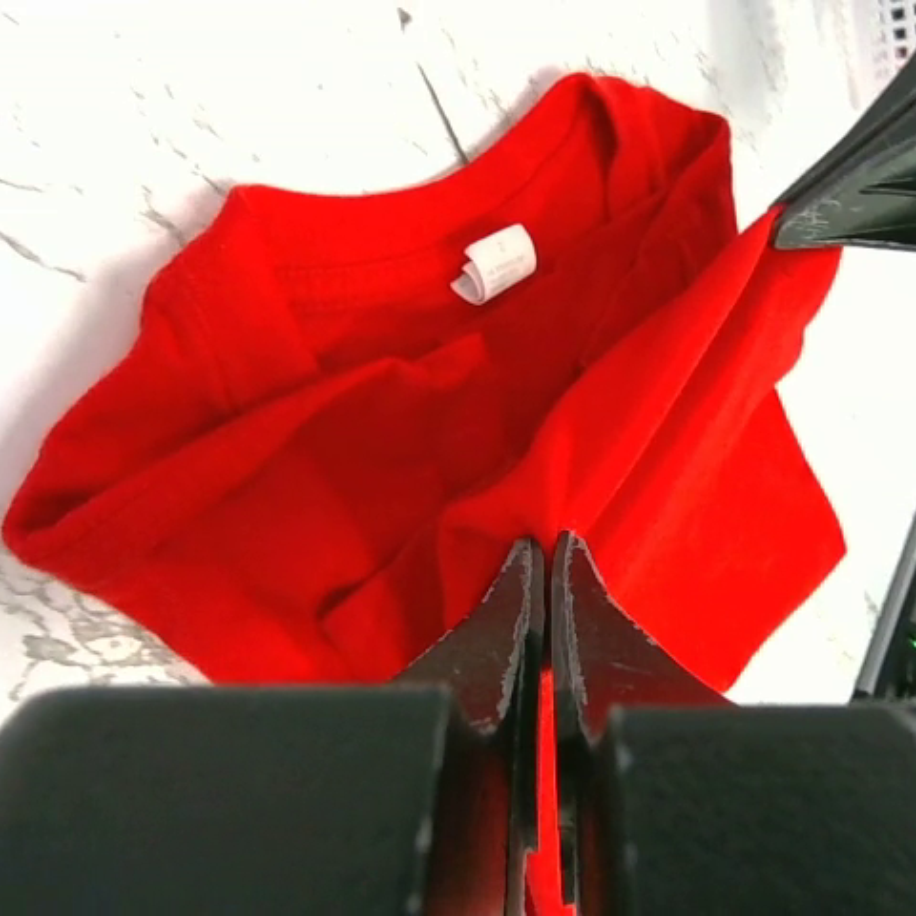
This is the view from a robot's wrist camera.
Query: Along the camera's axes, how far is it from the white label seen at (500,262) to the red cloth seen at (313,458) in each of left/right, up/down and forward/back? (Unit: centimeters)
Result: left 4.2 centimeters, down 5.7 centimeters and back 3.7 centimeters
Query: Given a 3 centimeters finger opening, is the white label too wide? Return a boolean.
Result: false
